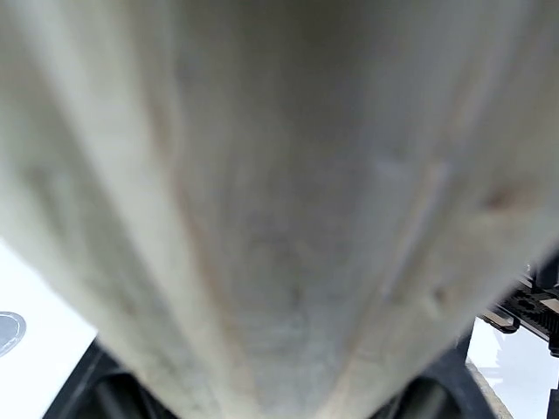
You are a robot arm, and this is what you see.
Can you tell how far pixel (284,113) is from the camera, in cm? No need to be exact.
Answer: 4 centimeters.
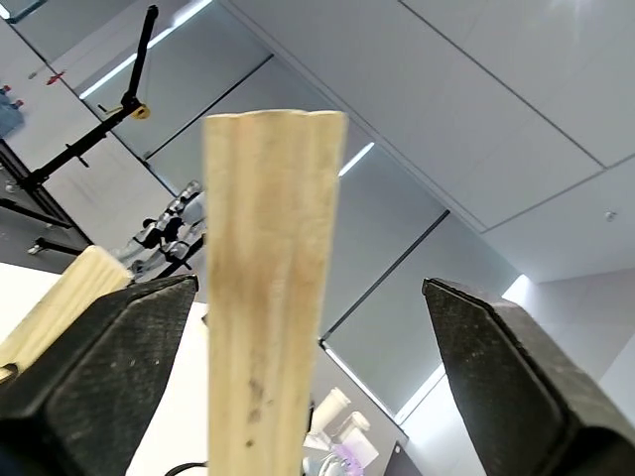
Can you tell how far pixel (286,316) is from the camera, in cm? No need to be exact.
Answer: 10 centimeters.
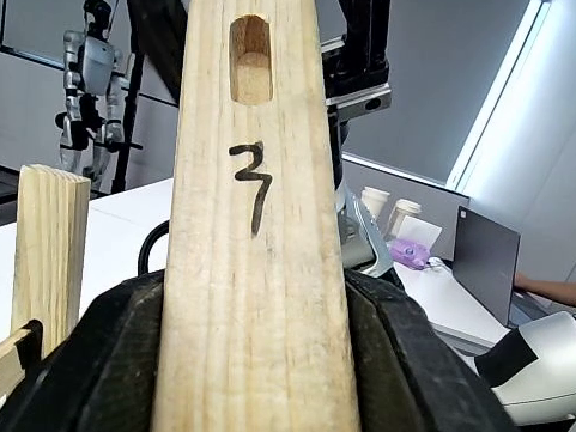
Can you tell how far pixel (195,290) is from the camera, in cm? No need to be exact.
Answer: 8 centimeters.
